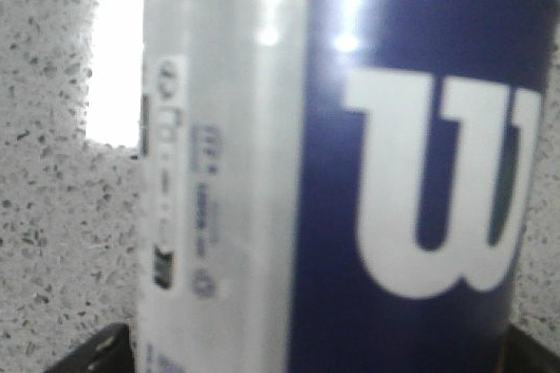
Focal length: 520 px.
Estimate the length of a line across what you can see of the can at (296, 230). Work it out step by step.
Physical size ≈ 5.9 cm
Edges: (140, 230), (522, 230)
Size in pixels = 522 − 140 = 382 px
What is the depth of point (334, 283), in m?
0.07
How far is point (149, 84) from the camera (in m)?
0.08
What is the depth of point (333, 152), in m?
0.07
